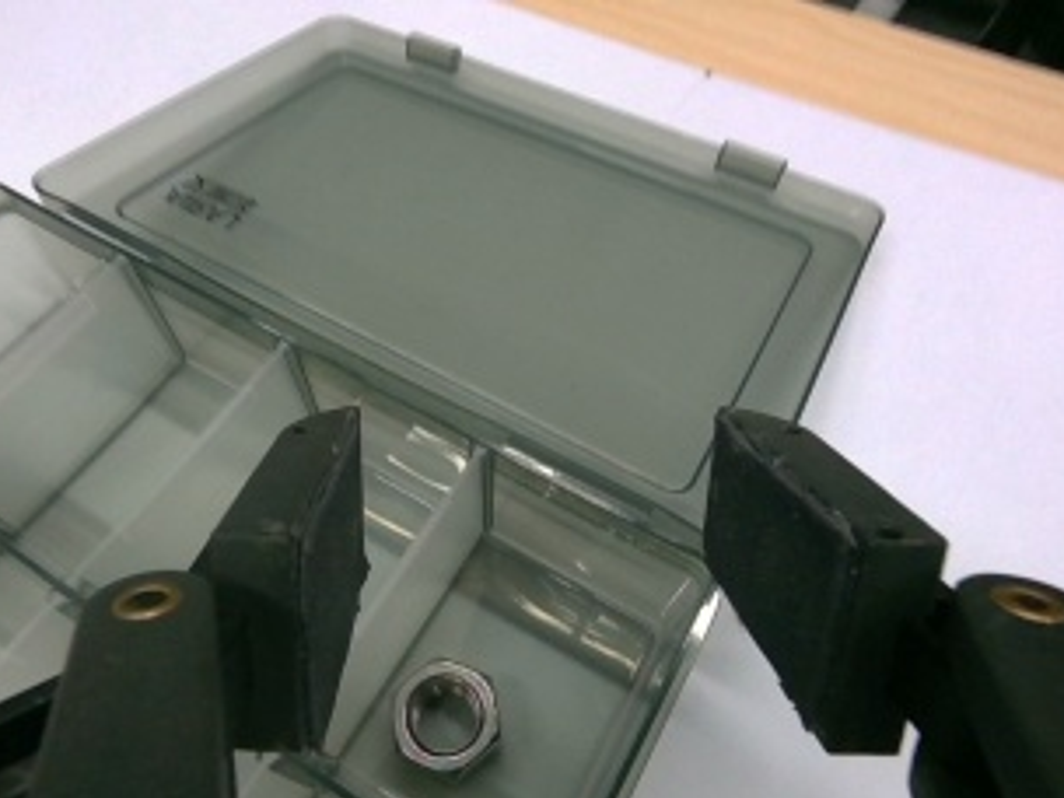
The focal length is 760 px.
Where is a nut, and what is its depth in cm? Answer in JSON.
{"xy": [449, 736], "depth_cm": 15.5}
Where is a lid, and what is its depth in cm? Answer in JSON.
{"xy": [582, 271], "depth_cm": 21.8}
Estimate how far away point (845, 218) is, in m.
0.23
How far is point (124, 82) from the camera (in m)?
0.28
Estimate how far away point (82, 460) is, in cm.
19.2
